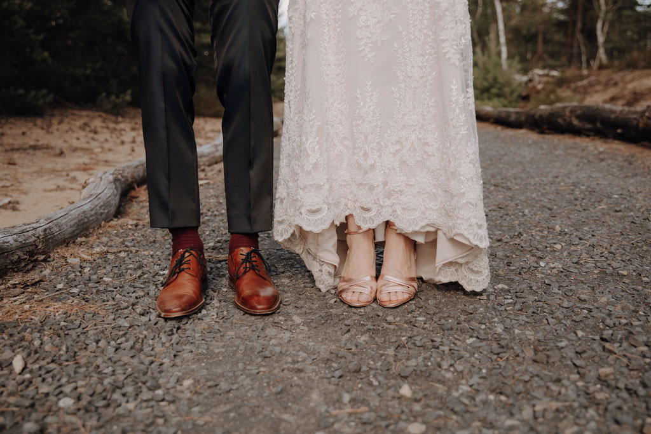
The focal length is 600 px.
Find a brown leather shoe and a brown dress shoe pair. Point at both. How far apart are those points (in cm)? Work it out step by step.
Brown leather shoe: at (184, 284), depth ≈ 148.1 cm
Brown dress shoe pair: at (196, 282), depth ≈ 150.7 cm
Offset across the image ≈ 2.7 cm
Depth offset = 150.7 − 148.1 = 2.6 cm
Distance = √(offset across the image² + depth offset²) = √(2.7² + 2.6²) = 3.7 cm
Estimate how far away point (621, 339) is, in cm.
130.7
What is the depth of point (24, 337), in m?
1.340
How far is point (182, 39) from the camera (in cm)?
147.8
